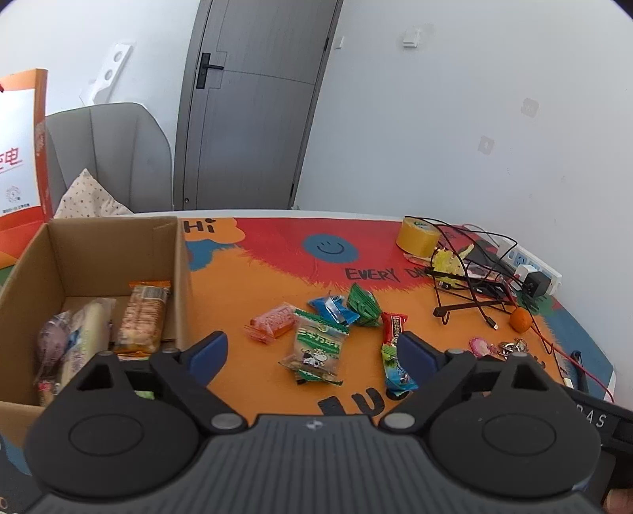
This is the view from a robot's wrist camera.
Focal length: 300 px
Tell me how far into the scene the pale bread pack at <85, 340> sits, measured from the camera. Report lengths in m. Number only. 0.174
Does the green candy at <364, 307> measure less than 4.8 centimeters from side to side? Yes.
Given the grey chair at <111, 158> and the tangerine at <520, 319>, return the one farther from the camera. grey chair
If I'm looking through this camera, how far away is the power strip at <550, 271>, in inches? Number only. 19.2
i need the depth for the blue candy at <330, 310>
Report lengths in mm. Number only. 318
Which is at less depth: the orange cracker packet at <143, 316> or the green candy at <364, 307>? orange cracker packet
